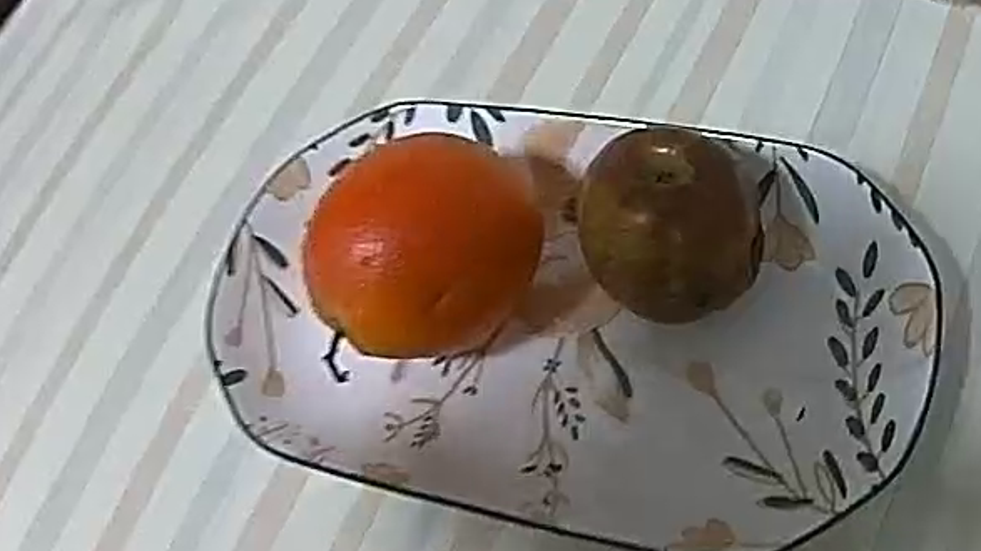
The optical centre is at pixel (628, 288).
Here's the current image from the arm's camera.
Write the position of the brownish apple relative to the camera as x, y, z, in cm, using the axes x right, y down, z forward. 1.4, -2.5, 32.8
